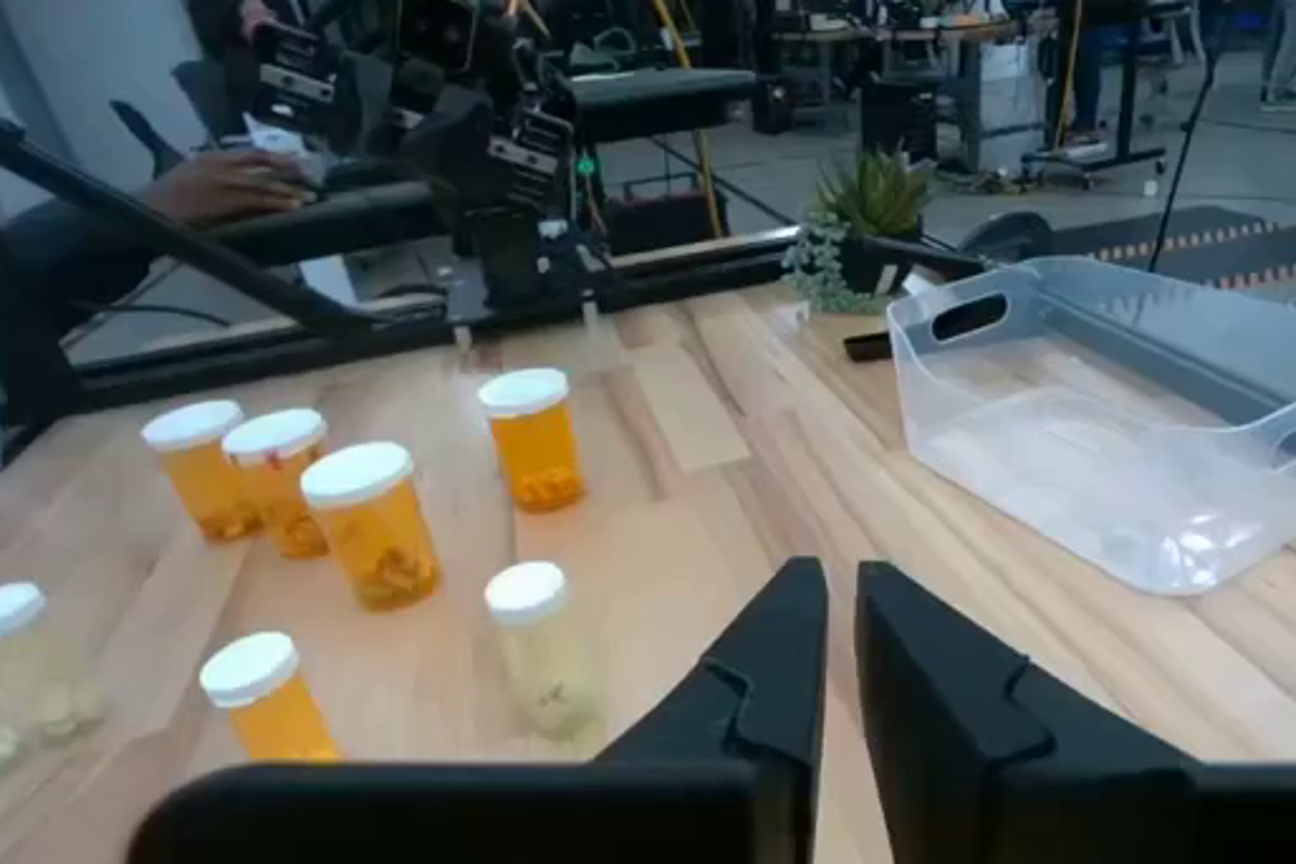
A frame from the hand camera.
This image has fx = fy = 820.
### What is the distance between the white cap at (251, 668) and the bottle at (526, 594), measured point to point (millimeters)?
about 87 mm

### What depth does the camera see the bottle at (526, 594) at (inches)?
about 11.1 in

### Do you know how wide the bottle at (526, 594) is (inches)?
about 1.1 in

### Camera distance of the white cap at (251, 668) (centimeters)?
about 25.8 cm

